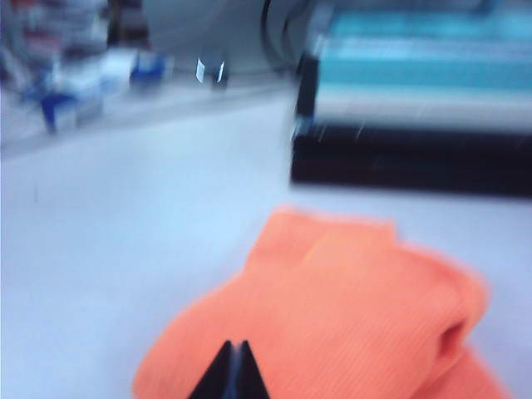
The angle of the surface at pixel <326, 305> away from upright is 74°.
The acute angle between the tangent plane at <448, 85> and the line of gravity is 15°.
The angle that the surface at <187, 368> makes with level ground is 23°.
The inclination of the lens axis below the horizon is 38°.
